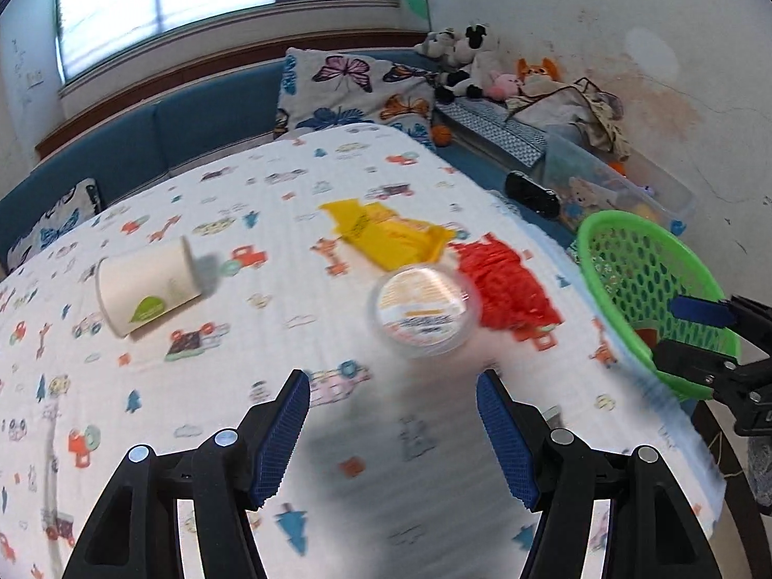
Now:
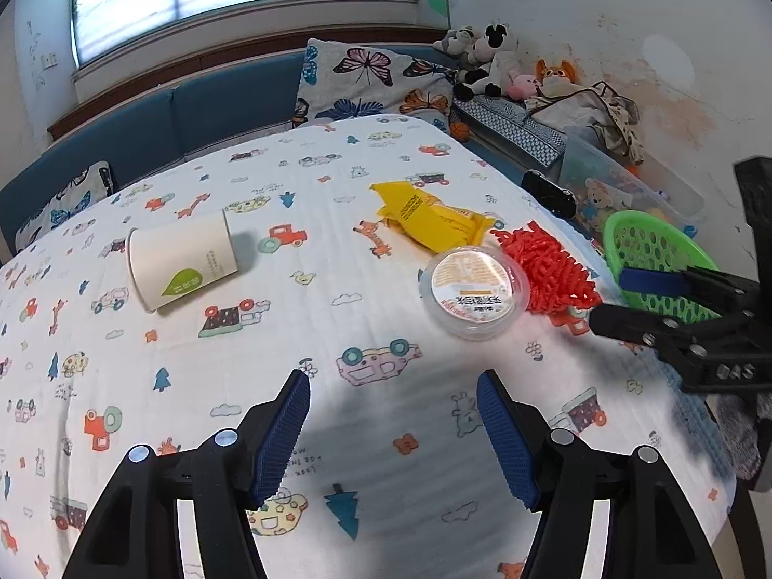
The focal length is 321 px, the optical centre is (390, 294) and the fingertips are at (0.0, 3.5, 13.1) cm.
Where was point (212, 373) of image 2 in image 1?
[176, 395]
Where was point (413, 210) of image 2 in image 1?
[363, 228]
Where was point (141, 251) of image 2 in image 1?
[109, 280]
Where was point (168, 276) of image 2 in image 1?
[134, 303]
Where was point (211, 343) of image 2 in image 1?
[176, 366]
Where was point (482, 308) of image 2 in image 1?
[429, 329]
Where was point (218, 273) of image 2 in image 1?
[181, 298]
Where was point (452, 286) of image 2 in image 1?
[399, 308]
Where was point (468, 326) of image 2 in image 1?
[413, 350]
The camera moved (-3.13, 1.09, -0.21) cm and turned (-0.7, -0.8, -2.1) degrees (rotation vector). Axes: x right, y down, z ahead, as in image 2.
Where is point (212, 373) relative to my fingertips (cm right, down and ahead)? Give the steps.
Match in image 1: (176, 395)
Lens distortion: too large to triangulate
Depth by eye ≈ 18.6 cm
Right of the camera ≈ -11.9 cm
Down from the camera ≈ 5.3 cm
From the fingertips = (right, down, depth) − fingertips = (-11.9, 5.3, 18.6) − (0.0, 3.5, 13.1) = (-11.9, 1.8, 5.5) cm
If I closed now, would that point be between the fingertips? no
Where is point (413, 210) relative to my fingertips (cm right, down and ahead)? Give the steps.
Match in image 1: (363, 228)
Lens distortion: small
Without the rotation = (363, 228) rotated by (0.7, 0.8, 2.1) degrees = (370, 223)
Parallax in x = 370 − 413 = -43 px
Pixels from centre = 370 − 390 = -20 px
Depth = (focal length × move right − pixels from centre × move ahead) / parallax = (321 × (-3.13) − (-20) × (-0.21)) / (-43) = (-1004.73 − 4.2) / (-43) = -1008.93 / (-43) = 23.5 cm
Right of the camera ≈ 1.7 cm
Down from the camera ≈ -6.4 cm
From the fingertips = (right, down, depth) − fingertips = (1.7, -6.4, 23.5) − (0.0, 3.5, 13.1) = (1.7, -9.9, 10.4) cm
If I closed now, would that point be between the fingertips? no
